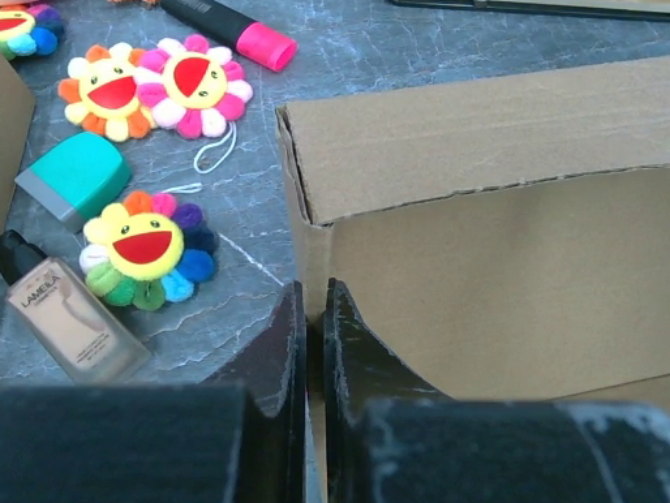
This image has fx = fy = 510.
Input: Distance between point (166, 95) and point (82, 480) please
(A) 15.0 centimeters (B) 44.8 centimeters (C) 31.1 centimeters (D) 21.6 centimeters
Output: C
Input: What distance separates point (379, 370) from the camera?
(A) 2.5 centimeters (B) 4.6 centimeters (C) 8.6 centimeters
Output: C
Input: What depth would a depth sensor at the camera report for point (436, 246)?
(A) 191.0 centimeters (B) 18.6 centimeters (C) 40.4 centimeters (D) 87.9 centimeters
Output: B
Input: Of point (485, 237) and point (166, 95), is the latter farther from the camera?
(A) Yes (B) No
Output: A
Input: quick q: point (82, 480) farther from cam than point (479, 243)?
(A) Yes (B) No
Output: B
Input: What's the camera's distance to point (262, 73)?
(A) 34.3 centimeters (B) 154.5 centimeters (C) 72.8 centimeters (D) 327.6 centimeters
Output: A
